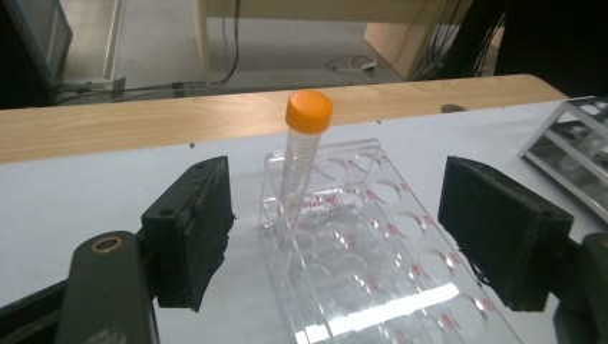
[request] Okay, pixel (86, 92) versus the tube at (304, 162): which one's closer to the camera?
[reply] The tube at (304, 162), it seems.
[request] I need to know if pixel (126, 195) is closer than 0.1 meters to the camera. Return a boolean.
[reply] False
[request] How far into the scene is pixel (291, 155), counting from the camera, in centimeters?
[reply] Approximately 15.7 centimeters.
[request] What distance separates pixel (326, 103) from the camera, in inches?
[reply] I'd estimate 5.6 inches.
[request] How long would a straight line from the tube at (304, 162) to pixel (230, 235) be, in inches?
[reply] That's roughly 3.9 inches.
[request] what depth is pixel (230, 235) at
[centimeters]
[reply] Roughly 22.4 centimeters.
